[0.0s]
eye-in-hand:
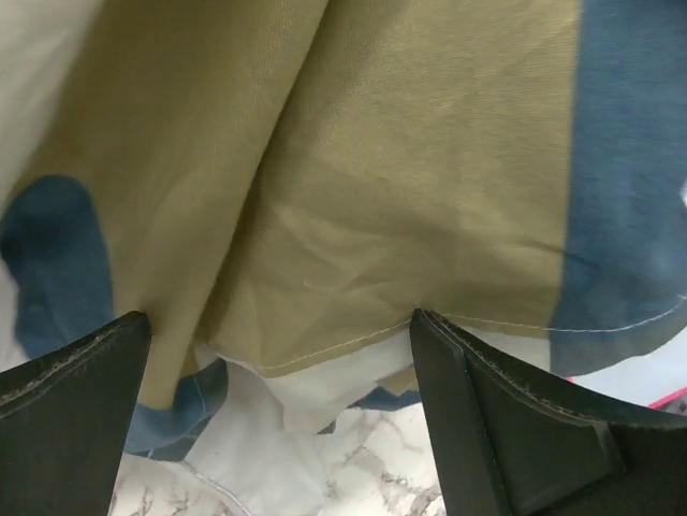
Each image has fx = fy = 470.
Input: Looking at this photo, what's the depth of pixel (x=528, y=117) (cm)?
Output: I'd estimate 12.2 cm.
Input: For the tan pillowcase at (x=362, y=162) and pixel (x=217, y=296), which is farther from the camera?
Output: It's pixel (x=217, y=296).
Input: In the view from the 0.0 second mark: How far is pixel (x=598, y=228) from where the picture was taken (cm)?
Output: About 12.9 cm.
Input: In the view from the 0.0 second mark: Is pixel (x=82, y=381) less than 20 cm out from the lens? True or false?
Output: True.
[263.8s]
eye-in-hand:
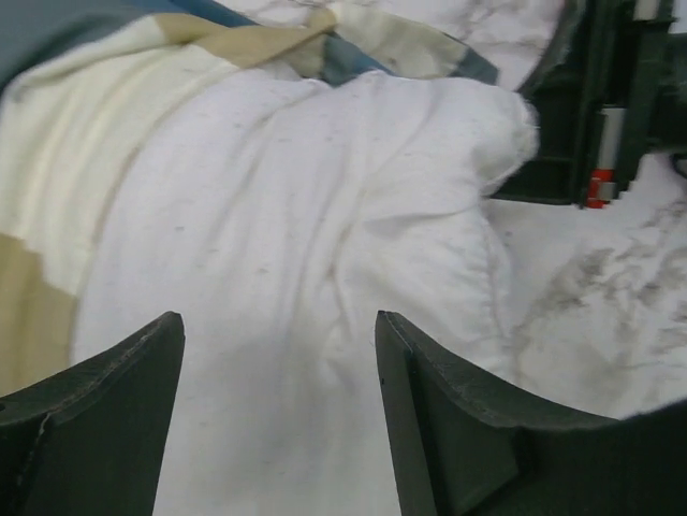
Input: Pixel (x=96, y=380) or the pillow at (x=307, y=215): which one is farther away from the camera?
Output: It's the pillow at (x=307, y=215).
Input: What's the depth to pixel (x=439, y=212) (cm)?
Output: Looks like 20.1 cm.
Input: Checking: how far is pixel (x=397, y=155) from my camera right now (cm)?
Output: I'd estimate 21.0 cm.
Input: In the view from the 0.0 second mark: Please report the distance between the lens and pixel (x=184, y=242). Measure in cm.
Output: About 13.7 cm.
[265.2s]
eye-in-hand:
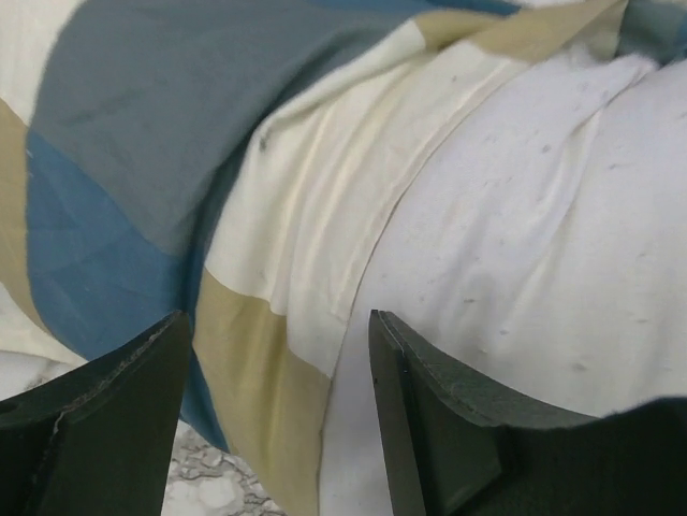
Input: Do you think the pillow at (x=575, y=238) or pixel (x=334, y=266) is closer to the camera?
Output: The pillow at (x=575, y=238) is closer.
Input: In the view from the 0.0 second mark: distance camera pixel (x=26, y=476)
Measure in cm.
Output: It's about 7.5 cm away.
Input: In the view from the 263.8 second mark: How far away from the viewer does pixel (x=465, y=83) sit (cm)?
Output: About 22.2 cm.
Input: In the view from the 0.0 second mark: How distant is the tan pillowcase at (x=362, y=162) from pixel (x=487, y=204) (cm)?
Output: 3.6 cm
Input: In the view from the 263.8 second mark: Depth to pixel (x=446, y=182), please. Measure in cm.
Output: 20.3 cm from the camera.
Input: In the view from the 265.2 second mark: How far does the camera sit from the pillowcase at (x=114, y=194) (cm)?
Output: I'd say 22.4 cm.
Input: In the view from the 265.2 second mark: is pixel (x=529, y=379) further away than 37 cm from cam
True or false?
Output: False.
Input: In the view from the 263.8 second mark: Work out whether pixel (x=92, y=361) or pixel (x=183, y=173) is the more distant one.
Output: Pixel (x=183, y=173) is further away.
